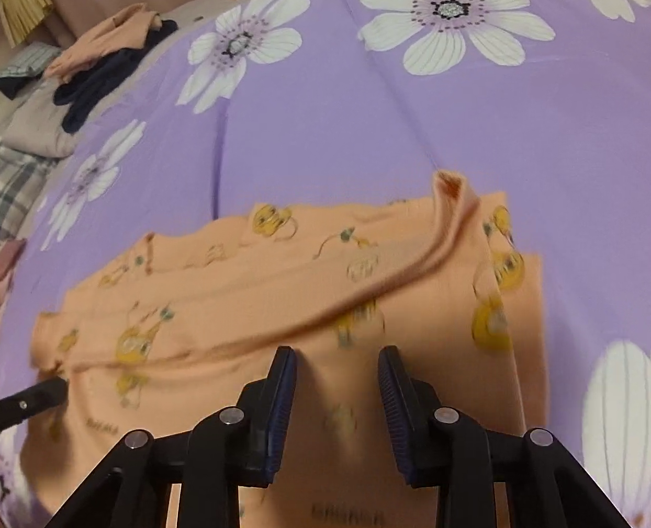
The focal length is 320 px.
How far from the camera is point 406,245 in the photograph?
13.1 centimetres

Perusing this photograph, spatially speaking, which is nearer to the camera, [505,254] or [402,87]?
[505,254]

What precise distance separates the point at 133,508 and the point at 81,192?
0.53m

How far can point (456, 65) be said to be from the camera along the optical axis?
0.23 meters

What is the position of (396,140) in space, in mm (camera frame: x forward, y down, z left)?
(203, -84, -47)

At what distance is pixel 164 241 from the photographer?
0.23 meters

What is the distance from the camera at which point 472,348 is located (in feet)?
0.33

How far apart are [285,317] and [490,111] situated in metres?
0.20

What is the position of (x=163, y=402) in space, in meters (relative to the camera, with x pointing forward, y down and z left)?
(0.138, 0.069, 0.083)

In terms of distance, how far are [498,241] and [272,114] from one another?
0.760ft

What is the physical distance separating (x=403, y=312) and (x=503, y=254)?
51 mm

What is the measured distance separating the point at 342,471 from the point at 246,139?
0.26 meters

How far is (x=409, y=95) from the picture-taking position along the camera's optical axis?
0.23 meters

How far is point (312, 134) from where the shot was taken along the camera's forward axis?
237 mm

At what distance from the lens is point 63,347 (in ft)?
0.62

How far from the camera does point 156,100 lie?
0.45m

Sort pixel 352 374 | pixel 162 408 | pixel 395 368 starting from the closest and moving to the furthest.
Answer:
pixel 395 368, pixel 352 374, pixel 162 408

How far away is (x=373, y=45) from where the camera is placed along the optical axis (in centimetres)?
27.8

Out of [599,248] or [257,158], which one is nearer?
[599,248]

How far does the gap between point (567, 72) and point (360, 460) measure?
327 mm

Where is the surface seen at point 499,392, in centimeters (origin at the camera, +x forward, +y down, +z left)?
(9.3, 4.4, -5.9)

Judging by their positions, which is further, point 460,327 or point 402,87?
point 402,87

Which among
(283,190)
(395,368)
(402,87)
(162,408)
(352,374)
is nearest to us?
(395,368)
